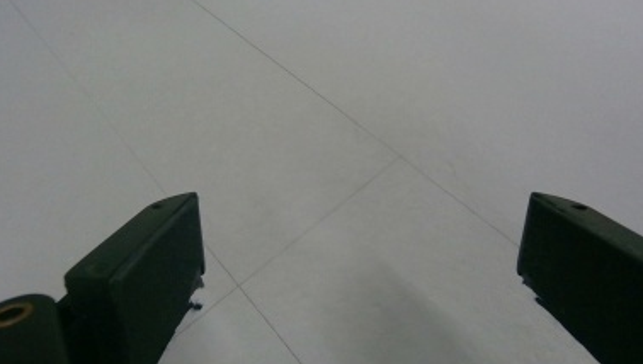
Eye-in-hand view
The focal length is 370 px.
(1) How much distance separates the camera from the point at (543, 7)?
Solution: 0.25 meters.
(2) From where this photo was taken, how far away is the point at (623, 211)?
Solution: 0.16 meters.
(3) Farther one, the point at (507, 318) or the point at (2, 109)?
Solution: The point at (2, 109).
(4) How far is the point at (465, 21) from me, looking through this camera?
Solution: 0.24 meters.
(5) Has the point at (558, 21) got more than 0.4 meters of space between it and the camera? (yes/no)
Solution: No.
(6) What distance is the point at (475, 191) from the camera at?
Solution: 0.17 meters.
